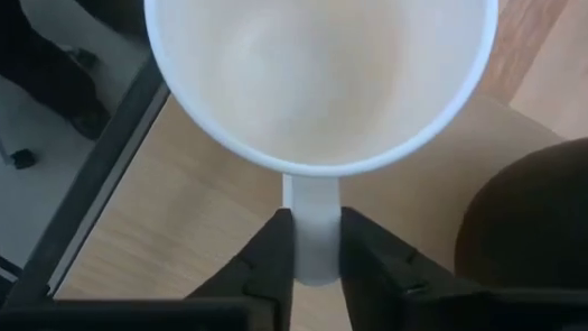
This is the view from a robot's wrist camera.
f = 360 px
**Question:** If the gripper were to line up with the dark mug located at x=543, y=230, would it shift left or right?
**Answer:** I'm going with right.

